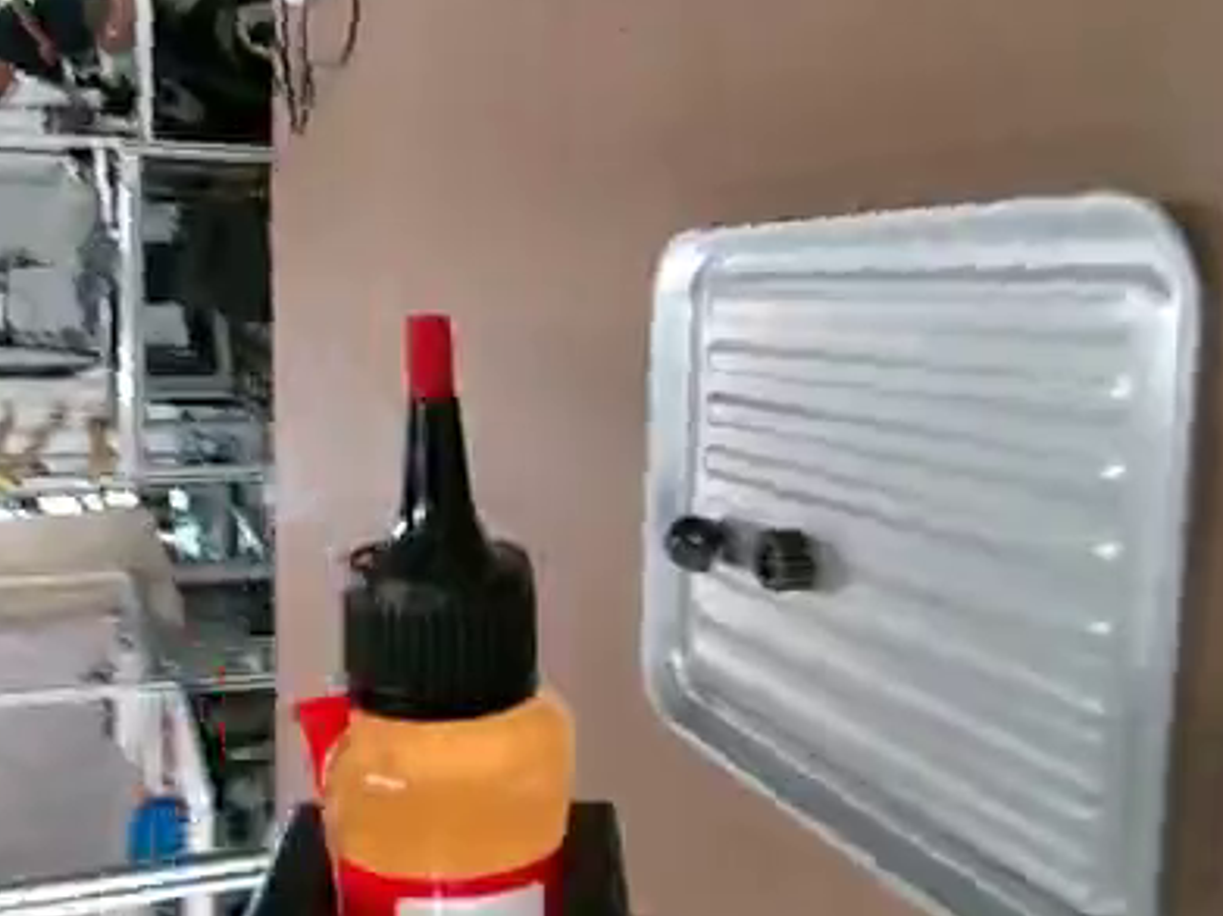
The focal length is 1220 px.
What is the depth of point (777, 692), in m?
0.432
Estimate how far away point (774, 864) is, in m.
0.443
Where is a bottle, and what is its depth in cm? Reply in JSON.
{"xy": [445, 780], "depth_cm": 12.3}
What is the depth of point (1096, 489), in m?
0.292
